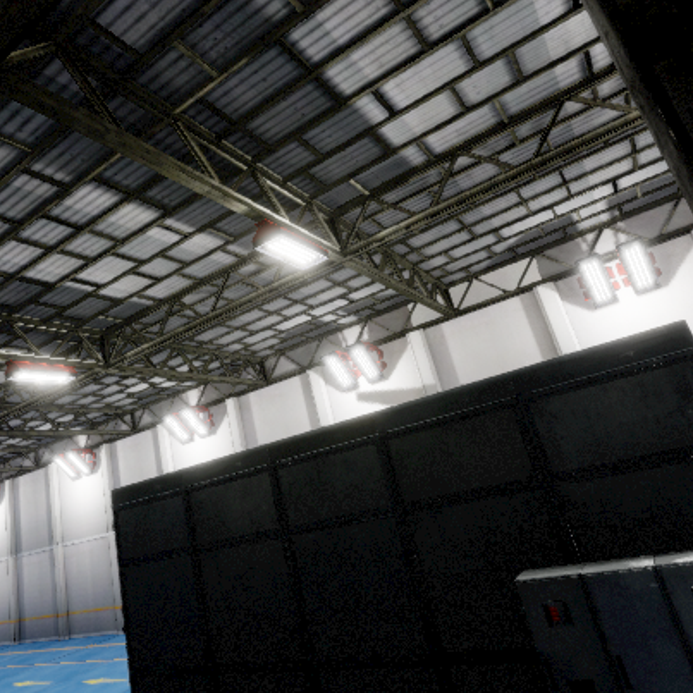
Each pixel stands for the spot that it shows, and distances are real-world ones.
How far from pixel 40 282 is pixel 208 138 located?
19.1 ft

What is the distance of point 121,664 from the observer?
56.4ft

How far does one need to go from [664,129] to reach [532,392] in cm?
570

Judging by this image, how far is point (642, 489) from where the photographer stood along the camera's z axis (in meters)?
6.84

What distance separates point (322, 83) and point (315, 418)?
13817 mm

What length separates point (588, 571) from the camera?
21.1 feet

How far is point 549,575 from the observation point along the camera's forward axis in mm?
6640

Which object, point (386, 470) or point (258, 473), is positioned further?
point (258, 473)

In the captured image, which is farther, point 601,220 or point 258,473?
point 601,220

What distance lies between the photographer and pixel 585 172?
13196 millimetres

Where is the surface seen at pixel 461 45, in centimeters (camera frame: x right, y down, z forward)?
(164, -440, 806)

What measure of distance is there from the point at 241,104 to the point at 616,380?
20.5 ft

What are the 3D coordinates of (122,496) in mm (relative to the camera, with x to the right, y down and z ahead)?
(-4459, 2950, 10601)

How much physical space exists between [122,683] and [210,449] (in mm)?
8850

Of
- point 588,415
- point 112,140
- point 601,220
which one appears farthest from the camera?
point 601,220

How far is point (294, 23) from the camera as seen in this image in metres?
6.69

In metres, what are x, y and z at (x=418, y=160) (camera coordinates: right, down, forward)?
(1.35, -3.63, 10.75)

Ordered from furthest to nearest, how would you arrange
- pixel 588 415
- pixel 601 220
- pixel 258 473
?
pixel 601 220 → pixel 258 473 → pixel 588 415

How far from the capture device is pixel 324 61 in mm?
7538

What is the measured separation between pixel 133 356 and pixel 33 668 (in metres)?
13.9

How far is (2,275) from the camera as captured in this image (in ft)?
34.4

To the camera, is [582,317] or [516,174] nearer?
[516,174]

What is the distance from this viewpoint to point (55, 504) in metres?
26.0
